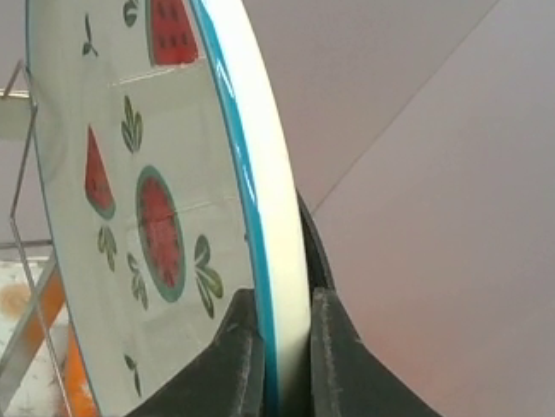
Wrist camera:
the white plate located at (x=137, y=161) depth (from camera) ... 0.21 meters
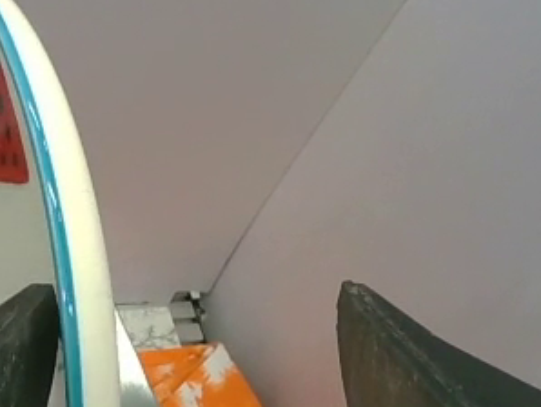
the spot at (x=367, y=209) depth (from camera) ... 0.60 meters
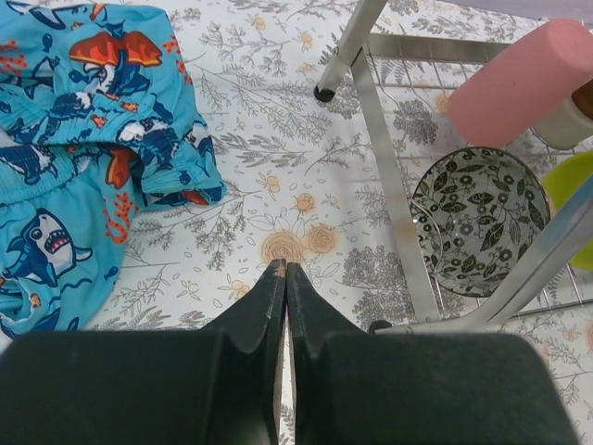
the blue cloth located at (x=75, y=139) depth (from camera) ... 0.26 meters
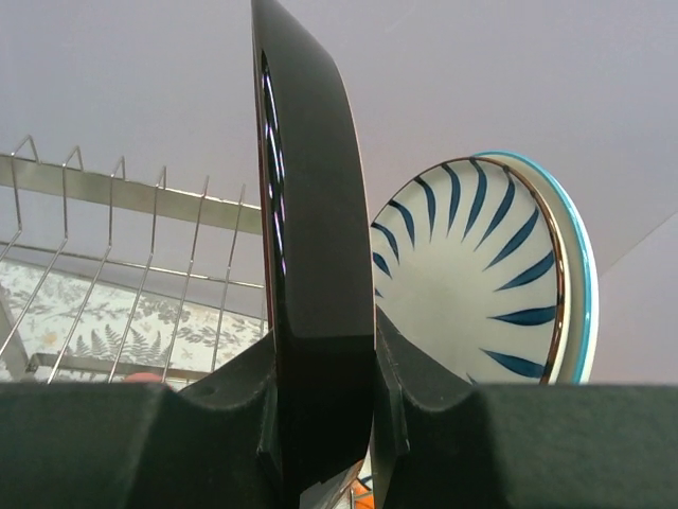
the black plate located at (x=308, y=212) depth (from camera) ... 0.09 meters
